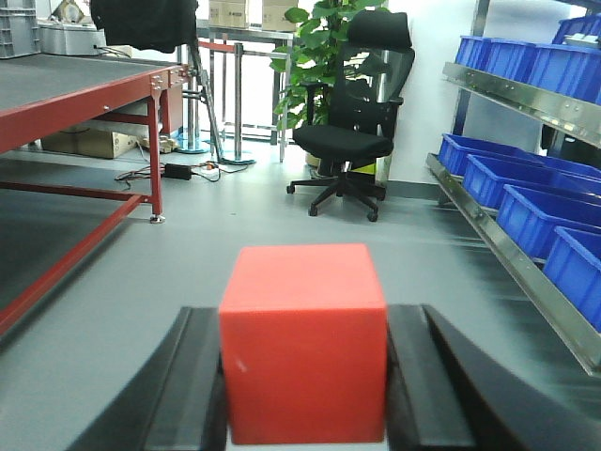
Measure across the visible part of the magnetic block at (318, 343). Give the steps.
Actual size ≈ 3.2 cm
Endpoints: (222, 345), (385, 342)
Size in pixels = √((385 − 222)² + (345 − 342)²) = 163 px
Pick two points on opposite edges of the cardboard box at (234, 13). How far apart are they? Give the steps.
Actual size ≈ 27.9 cm
Endpoints: (210, 13), (248, 14)
Size in pixels = √((248 − 210)² + (14 − 13)²) = 38 px
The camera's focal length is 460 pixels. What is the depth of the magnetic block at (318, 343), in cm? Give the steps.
Distance from the camera = focal length × actual size / size in pixels = 460 × 3.2 / 163 = 9.0 cm
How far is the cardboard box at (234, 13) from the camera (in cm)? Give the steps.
Distance from the camera = focal length × actual size / size in pixels = 460 × 27.9 / 38 = 337.7 cm
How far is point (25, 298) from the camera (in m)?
1.57
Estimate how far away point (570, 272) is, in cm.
137.4
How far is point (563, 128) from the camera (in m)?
1.48
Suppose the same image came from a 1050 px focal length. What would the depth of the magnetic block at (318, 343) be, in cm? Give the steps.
Distance from the camera = focal length × actual size / size in pixels = 1050 × 3.2 / 163 = 20.6 cm
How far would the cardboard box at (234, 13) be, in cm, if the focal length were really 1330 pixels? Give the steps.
Distance from the camera = focal length × actual size / size in pixels = 1330 × 27.9 / 38 = 976.5 cm
